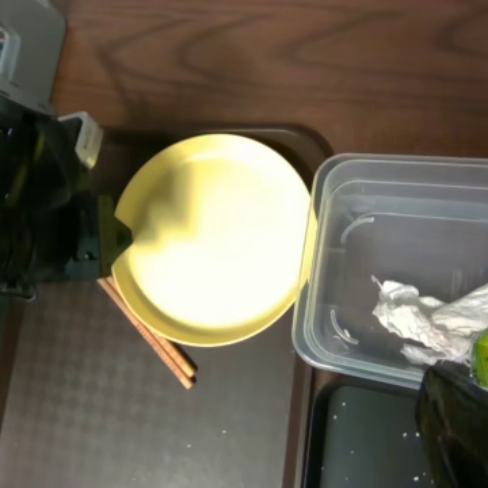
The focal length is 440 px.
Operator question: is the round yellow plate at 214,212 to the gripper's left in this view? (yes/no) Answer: no
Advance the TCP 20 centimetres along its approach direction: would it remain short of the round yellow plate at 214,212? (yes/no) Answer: yes
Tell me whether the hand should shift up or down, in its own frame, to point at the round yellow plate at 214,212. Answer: down
